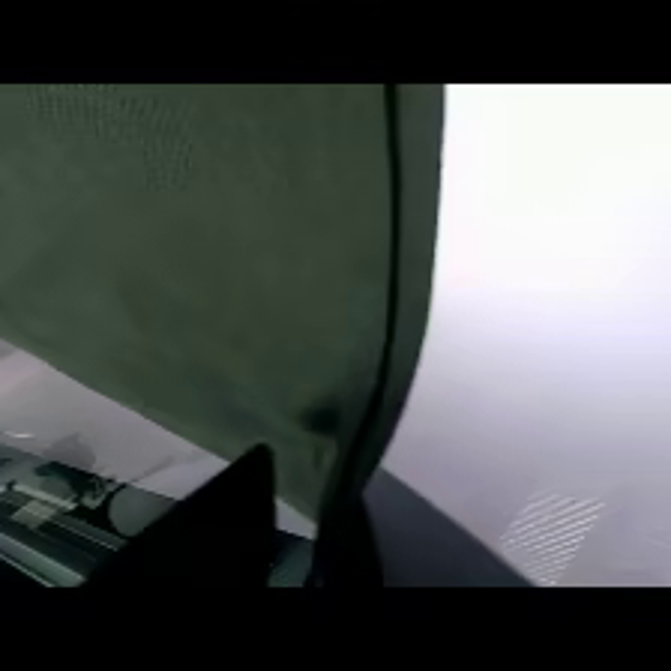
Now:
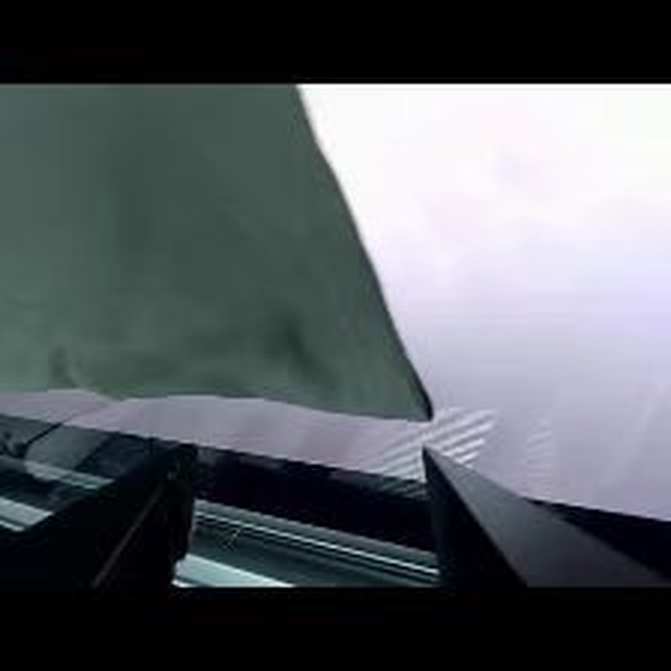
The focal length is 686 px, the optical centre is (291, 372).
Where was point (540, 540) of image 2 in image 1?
on the gripper
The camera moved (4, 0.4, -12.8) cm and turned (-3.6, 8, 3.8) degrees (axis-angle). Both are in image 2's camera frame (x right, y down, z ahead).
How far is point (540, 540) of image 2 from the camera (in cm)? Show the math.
In image 1: it moves with the camera, so can't triangulate
Depth ≈ 14.4 cm
